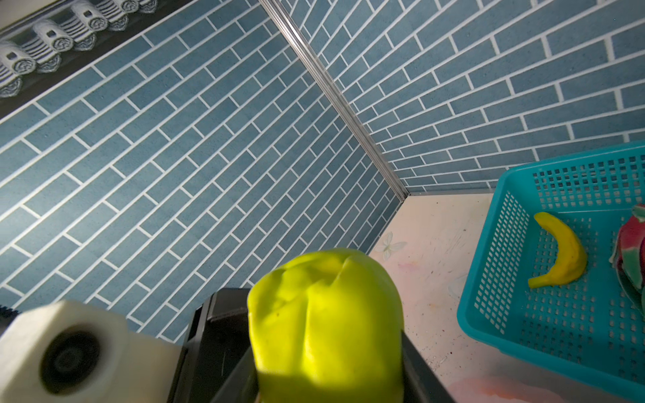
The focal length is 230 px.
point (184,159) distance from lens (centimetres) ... 57.9
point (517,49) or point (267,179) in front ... point (517,49)
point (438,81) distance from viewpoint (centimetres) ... 52.9
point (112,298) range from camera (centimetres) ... 52.1
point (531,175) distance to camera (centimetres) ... 45.4
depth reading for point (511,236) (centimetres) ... 43.9
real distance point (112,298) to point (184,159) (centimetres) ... 34.3
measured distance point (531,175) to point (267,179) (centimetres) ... 63.1
